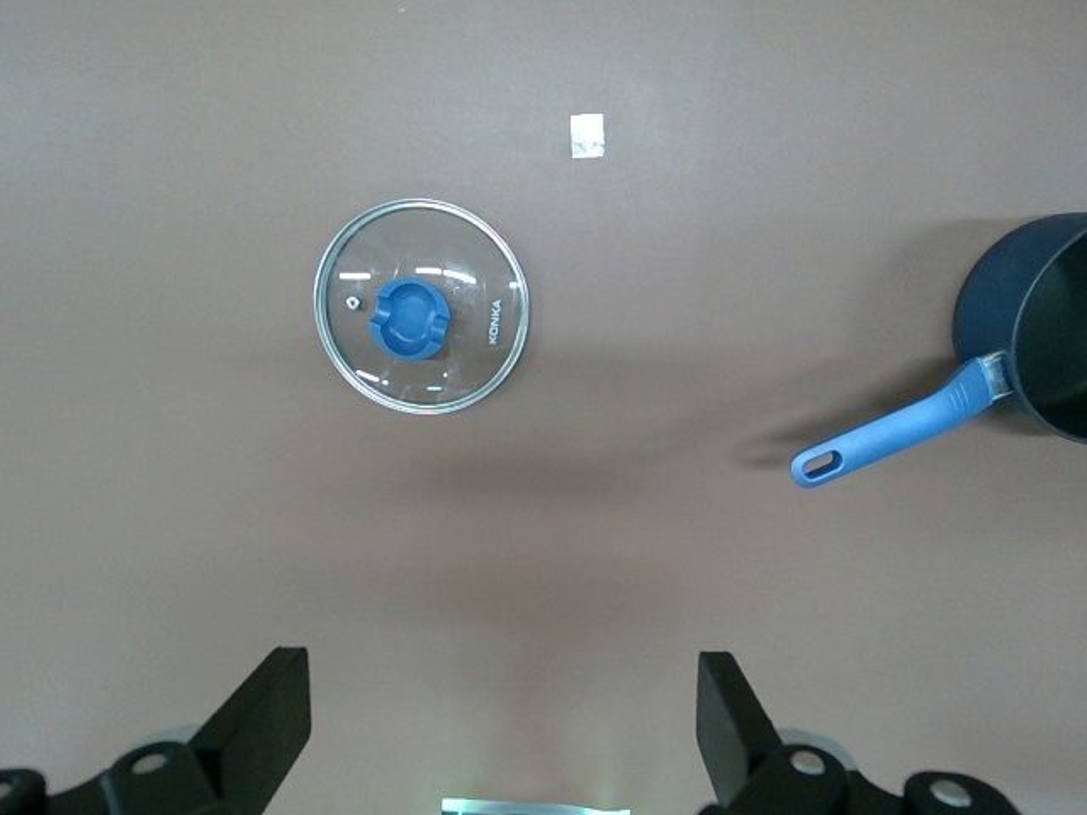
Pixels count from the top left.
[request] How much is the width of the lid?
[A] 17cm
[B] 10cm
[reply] [A] 17cm
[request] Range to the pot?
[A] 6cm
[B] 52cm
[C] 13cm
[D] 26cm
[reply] [B] 52cm
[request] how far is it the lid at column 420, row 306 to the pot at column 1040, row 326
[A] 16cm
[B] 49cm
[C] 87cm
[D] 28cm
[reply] [B] 49cm
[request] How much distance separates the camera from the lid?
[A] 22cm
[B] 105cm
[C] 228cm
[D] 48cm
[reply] [D] 48cm
